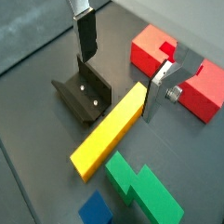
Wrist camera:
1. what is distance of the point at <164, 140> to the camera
Around 32.6 cm.
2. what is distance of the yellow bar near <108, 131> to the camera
Around 28.9 cm.
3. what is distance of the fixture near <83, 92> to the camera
Around 36.9 cm.
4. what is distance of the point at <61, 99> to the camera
Around 36.7 cm.
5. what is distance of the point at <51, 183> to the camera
Around 28.2 cm.
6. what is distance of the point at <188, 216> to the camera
Around 26.4 cm.
